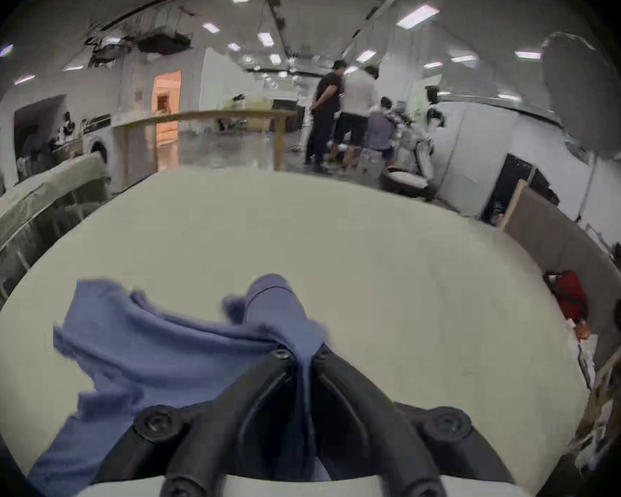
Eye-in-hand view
Where along the depth axis is the spot at [396, 92], counting from the camera? Measure in meters. No need to be exact. Return JSON. Answer: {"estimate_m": 4.07}
Am I right that the spot at [183, 198] is closer to the camera than the spot at [367, 248], or not? Return JSON. Answer: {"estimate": false}
Can you measure the spot at [173, 396] to the spot at [286, 147]? Measure in meters. No need to be exact. Return JSON. Answer: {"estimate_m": 4.73}
Depth-wise, the spot at [173, 396] or the spot at [417, 233]: which comes first? Return JSON. Answer: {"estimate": "spot at [173, 396]"}
Camera distance of the spot at [286, 147]? Measure in meters. No need to be exact. Return JSON. Answer: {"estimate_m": 4.16}
Depth estimate for the spot at [210, 396], please. Measure in meters. No need to be exact. Return JSON. Answer: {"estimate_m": 0.13}
If I drew a straight line from the spot at [183, 198] to the spot at [417, 233], how long would it be? Measure in meters. No need to be exact. Return JSON. Answer: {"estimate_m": 0.71}
